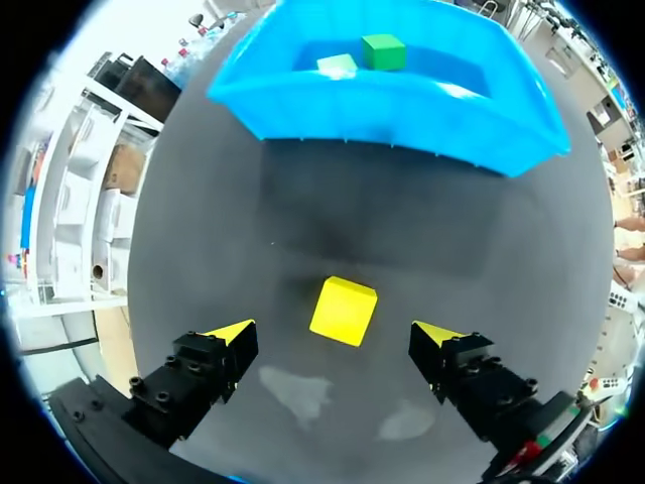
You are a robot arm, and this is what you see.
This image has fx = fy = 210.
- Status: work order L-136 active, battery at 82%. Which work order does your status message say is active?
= L-136
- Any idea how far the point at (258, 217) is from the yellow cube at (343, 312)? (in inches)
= 4
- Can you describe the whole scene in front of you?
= I'm looking down at a dark grey surface with a yellow block on it, and black gripper parts with yellow tips reach in from the lower left and lower right. A blue plastic container holding a green block sits at the far side. White shelving stands to the left, and a cluttered room is visible around the edges.
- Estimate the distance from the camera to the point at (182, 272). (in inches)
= 6
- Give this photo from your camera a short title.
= Yellow block between two grippers
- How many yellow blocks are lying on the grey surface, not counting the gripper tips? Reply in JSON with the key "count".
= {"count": 1}
